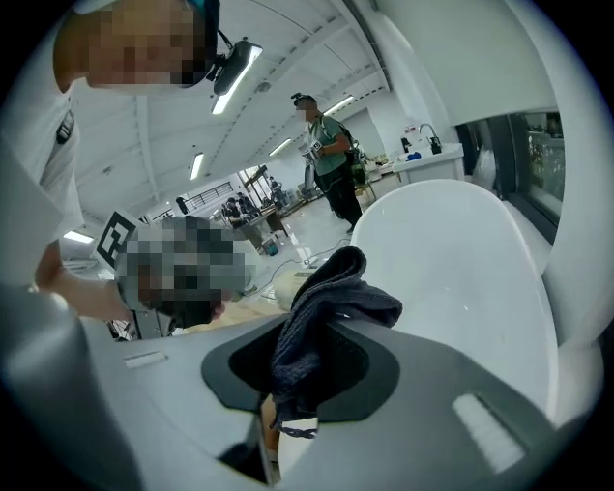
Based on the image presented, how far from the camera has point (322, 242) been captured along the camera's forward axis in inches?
94.89

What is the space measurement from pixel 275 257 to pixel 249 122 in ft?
10.807

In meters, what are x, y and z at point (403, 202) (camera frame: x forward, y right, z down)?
(0.749, 0.568, -0.252)

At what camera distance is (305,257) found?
2.185m

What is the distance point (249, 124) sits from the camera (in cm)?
283.5

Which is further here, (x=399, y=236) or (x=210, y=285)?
(x=399, y=236)

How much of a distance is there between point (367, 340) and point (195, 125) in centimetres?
362.6

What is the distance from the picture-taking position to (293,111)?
10.211 feet

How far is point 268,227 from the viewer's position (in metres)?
3.434

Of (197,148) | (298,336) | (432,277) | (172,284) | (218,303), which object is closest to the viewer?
(298,336)

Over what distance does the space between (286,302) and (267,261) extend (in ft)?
7.137

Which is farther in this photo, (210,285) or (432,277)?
(432,277)

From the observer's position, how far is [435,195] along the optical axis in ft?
2.076

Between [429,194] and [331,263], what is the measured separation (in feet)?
2.995

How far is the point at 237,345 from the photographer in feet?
0.213

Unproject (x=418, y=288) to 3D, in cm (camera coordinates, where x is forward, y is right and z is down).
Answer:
(72.6, 65.7, 25.6)

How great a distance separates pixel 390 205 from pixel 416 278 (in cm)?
46.2

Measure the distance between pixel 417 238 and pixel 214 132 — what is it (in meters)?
4.009

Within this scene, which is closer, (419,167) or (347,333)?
(347,333)

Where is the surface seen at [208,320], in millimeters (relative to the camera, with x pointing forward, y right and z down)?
(173, -141, 108)

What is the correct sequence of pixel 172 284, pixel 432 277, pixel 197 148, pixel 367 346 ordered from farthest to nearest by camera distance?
1. pixel 197 148
2. pixel 432 277
3. pixel 172 284
4. pixel 367 346

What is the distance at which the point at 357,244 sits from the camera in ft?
2.143

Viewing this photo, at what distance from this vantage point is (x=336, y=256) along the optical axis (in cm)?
11.3
